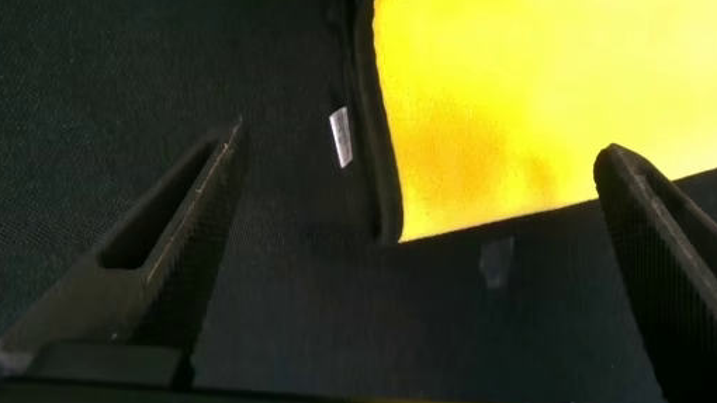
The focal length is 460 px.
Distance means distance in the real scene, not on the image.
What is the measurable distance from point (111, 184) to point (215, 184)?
0.13 meters

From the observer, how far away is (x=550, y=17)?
0.21 m

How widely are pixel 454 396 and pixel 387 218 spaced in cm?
11.0

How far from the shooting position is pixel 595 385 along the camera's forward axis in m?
0.26

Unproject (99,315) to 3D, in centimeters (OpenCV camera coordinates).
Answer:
(-3.8, 1.7, 6.9)

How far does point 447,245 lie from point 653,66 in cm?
13.8

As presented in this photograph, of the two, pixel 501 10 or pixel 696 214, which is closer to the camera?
pixel 696 214

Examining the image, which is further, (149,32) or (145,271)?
(149,32)

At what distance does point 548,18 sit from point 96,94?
21.0 centimetres

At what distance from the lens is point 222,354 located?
228mm

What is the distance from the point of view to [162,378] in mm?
58

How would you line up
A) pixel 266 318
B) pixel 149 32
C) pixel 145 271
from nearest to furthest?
pixel 145 271
pixel 149 32
pixel 266 318

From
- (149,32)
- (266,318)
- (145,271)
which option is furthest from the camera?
(266,318)

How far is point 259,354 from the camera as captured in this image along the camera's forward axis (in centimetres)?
23.1

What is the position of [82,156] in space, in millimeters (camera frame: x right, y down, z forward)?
(-122, -20, 205)

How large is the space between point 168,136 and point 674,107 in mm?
252

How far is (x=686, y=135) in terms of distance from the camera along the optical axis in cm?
23.0

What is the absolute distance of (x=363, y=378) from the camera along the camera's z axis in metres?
0.24

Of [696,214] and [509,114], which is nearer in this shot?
[696,214]

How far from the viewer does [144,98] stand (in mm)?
204

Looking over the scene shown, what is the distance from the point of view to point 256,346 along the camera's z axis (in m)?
0.23

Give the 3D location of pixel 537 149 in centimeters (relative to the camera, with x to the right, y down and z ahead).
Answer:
(9.0, -2.6, 22.2)
